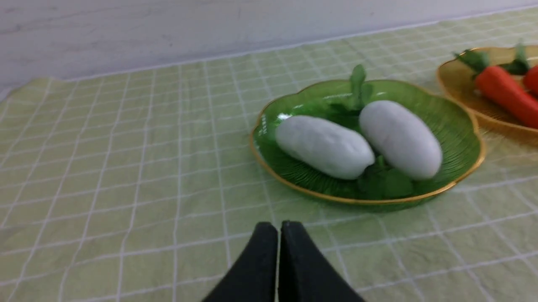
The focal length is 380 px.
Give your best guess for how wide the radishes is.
About 2.1 inches.
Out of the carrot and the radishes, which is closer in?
The radishes.
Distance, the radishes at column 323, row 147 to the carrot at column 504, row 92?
About 10.4 inches.
